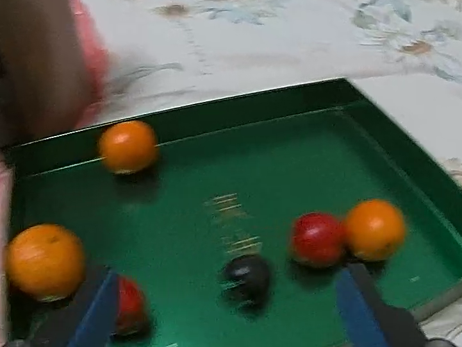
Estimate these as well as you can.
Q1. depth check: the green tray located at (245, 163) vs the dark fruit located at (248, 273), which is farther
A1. The green tray.

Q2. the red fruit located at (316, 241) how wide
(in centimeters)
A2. 3.2 cm.

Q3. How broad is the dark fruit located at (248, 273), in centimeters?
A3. 2.6 cm.

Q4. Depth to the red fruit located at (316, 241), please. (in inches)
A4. 8.7 in.

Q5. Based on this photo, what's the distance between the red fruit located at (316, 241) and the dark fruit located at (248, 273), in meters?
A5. 0.044 m.

